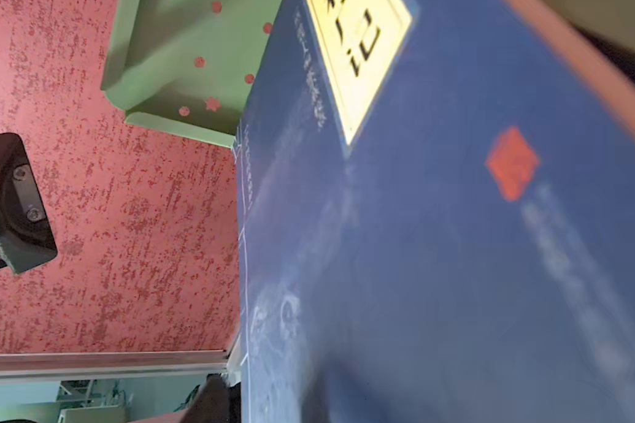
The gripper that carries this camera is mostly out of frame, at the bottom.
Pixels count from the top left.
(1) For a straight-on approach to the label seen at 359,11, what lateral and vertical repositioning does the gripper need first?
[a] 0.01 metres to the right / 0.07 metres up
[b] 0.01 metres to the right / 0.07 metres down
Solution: a
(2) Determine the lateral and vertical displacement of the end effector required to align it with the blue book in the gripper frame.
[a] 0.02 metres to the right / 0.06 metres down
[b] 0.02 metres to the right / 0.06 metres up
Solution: b
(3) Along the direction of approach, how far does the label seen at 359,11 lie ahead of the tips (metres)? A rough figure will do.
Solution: 0.05 metres
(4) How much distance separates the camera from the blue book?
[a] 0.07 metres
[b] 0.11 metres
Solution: a
